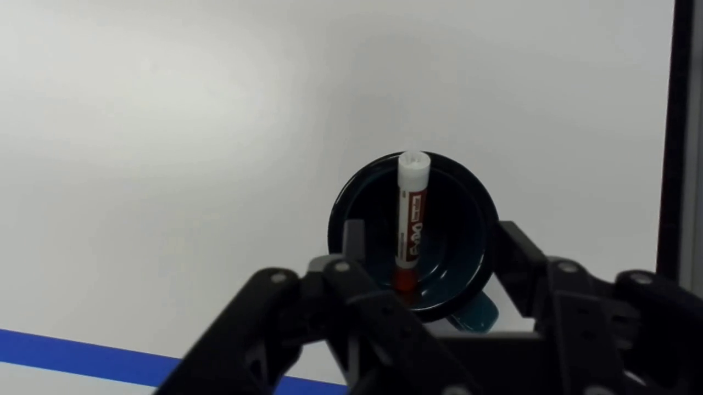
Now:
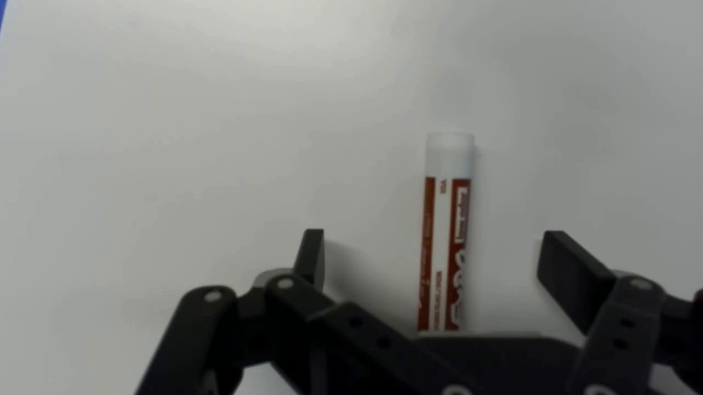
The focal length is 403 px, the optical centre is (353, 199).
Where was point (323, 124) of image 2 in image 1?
[121, 117]
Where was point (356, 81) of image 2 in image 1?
[136, 95]
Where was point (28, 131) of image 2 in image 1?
out of view
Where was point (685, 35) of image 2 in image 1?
[287, 56]
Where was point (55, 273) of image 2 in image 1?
out of view
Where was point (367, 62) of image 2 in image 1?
[140, 85]
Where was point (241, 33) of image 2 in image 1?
[77, 80]
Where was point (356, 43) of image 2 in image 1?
[134, 78]
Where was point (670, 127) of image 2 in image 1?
[288, 97]
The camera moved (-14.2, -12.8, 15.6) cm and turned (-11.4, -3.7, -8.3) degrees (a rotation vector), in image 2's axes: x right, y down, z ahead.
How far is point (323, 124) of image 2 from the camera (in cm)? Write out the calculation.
In image 1: (121, 117)
Lens distortion: small
With the camera's turn undone = (121, 117) rotated by (11.4, 3.7, 8.3) degrees = (160, 0)
Shift in x = 160 - 323 = -163 px
Pixels from centre = 160 - 353 = -193 px
Depth = (focal length * move right - pixels from centre * move ahead) / shift = (403 * (-14.2) - (-193) * 15.6) / (-163) = (-5722.6 - (-3010.8)) / (-163) = -2711.8 / (-163) = 16.6 cm
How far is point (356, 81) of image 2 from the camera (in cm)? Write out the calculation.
In image 1: (136, 95)
Lens distortion: small
With the camera's turn undone = (136, 95) rotated by (11.4, 3.7, 8.3) degrees = (176, -22)
Shift in x = 176 - 356 = -180 px
Pixels from centre = 176 - 353 = -177 px
Depth = (focal length * move right - pixels from centre * move ahead) / shift = (403 * (-14.2) - (-177) * 15.6) / (-180) = (-5722.6 - (-2761.2)) / (-180) = -2961.4 / (-180) = 16.5 cm
